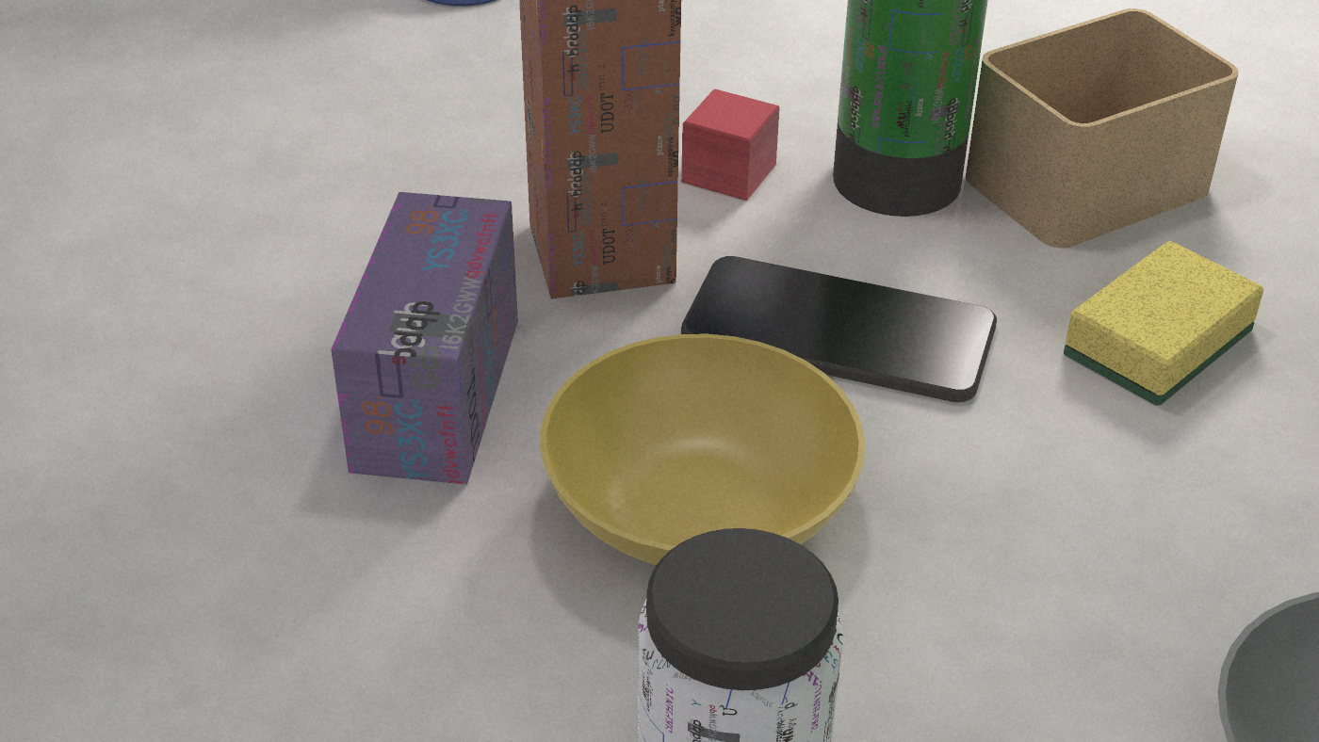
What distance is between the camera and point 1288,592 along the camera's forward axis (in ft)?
2.639

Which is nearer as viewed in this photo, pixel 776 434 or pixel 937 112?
pixel 776 434

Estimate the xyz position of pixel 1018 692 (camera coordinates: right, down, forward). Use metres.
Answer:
(0.153, 0.137, 0.759)

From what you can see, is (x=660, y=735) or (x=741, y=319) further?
(x=741, y=319)

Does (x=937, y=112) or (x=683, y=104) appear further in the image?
(x=683, y=104)

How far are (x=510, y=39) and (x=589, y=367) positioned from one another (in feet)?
1.307

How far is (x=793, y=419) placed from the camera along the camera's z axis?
86.1 cm

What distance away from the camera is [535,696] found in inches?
29.72

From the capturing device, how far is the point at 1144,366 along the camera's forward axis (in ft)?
2.934

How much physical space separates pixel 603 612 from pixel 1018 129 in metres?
0.388

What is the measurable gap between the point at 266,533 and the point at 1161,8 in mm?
732

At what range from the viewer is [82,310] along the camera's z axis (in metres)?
0.954

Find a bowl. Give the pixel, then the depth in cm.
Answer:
(700, 443), 87.1 cm

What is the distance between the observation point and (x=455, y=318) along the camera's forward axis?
2.706 ft

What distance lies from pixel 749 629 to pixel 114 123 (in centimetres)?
63.1

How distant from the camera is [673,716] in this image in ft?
2.164

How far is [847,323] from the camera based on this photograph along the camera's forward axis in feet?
3.077

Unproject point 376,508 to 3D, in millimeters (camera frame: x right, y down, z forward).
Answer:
(-134, 65, 840)

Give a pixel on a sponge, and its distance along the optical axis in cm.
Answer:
(1163, 322), 90.7 cm
